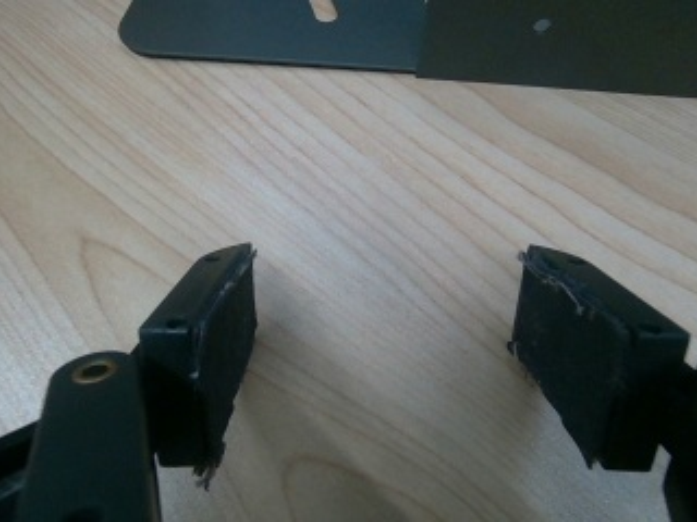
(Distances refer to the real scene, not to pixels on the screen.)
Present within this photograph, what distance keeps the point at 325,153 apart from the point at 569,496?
10.1cm

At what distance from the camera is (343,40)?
0.516 feet

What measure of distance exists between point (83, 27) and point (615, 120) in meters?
0.177

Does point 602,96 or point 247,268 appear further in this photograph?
point 602,96

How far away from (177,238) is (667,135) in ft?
0.468

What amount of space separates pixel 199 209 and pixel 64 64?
3.10 inches

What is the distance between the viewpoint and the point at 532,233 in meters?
0.123

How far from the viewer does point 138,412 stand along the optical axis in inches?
2.19

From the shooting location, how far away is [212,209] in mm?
125

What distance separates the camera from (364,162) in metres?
0.134

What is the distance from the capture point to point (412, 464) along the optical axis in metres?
0.096

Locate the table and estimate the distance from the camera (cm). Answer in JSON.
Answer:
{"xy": [42, 164], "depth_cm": 13.1}

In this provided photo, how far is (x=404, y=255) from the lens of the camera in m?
0.119

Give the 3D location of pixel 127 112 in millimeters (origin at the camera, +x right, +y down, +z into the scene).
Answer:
(-67, -45, 142)

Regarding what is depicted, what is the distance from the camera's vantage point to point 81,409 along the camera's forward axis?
0.056m

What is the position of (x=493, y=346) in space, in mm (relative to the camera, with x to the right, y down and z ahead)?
(33, 20, 108)

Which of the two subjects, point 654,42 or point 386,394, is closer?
point 386,394
